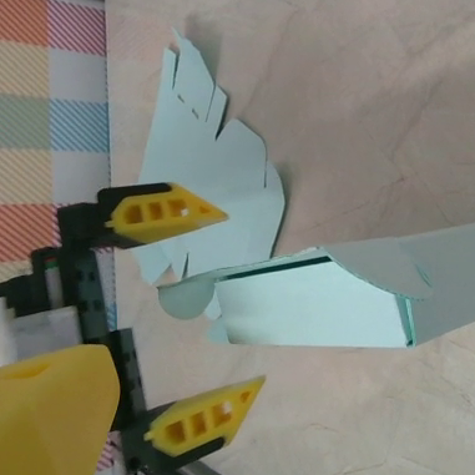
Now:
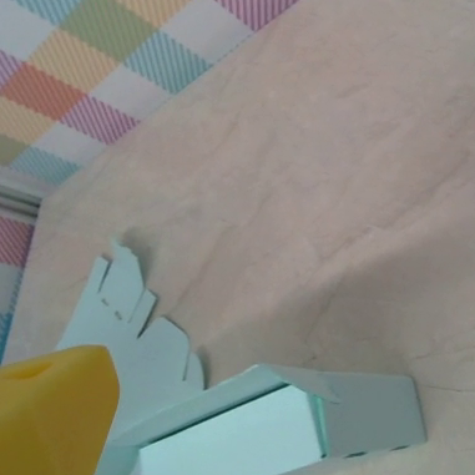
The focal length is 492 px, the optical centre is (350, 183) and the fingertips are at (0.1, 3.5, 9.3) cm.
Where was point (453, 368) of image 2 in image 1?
out of view
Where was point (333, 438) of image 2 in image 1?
[423, 321]
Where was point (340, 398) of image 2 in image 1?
[432, 284]
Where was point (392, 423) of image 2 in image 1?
out of view
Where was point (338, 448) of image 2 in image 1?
[428, 329]
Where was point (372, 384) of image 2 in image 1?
out of view
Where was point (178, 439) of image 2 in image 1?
[255, 281]
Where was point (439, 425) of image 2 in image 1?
out of view
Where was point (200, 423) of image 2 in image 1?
[274, 271]
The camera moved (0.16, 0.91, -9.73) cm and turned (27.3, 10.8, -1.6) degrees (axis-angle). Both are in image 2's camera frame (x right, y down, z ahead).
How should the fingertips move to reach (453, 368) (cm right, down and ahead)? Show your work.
Same point in image 1: out of view, so can't triangulate
Depth by eye ≈ 31.9 cm
Right of the camera = (x − centre x) × depth ÷ focal length = (453 − 350) × 31.9 ÷ 492 = 6.7 cm
Down from the camera = (y − centre y) × depth ÷ focal length = (368 − 183) × 31.9 ÷ 492 = 12.0 cm
Offset = (right, down, depth) − fingertips = (6.7, 12.0, 31.9) − (0.1, 3.5, 9.3) = (6.6, 8.5, 22.6) cm
If I closed now, would that point be between the fingertips? no
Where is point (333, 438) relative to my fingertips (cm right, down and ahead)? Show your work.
Same point in image 1: (423, 321)
Lens distortion: small
Without the rotation = (423, 321) rotated by (-27.3, -10.8, 1.6) degrees = (327, 639)
Disparity in y = 639 − 438 = 201 px
Pixels from centre = 639 − 183 = 456 px
Depth = (focal length × move down − pixels from centre × move ahead) ÷ disparity = (492 × 0.91 − 456 × (-9.73)) ÷ 201 = (447.72 − (-4436.88)) ÷ 201 = 4884.6 ÷ 201 = 24.3 cm
Right of the camera = (x − centre x) × depth ÷ focal length = (333 − 350) × 24.3 ÷ 492 = -0.8 cm
Down from the camera = (y − centre y) × depth ÷ focal length = (438 − 183) × 24.3 ÷ 492 = 12.6 cm
Offset = (right, down, depth) − fingertips = (-0.8, 12.6, 24.3) − (0.1, 3.5, 9.3) = (-0.9, 9.1, 15.0) cm
If I closed now, would that point be between the fingertips? no
